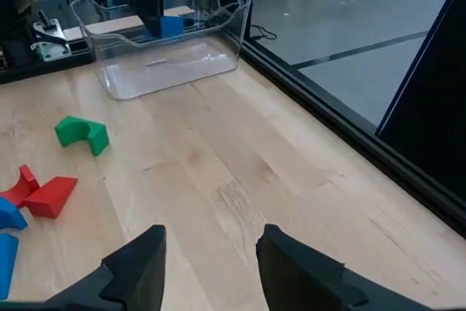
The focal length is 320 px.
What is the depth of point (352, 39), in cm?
247.5
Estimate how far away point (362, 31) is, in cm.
256.0
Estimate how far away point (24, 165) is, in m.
0.36
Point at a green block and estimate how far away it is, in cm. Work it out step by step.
Location: (76, 130)
Edges: (54, 128), (108, 142)
Size in pixels = sqrt((108 - 54)^2 + (142 - 128)^2) = 56 px
Real size: about 7.0 cm
Depth = focal length * real size / size in pixels = 320 * 7.0 / 56 = 40.0 cm
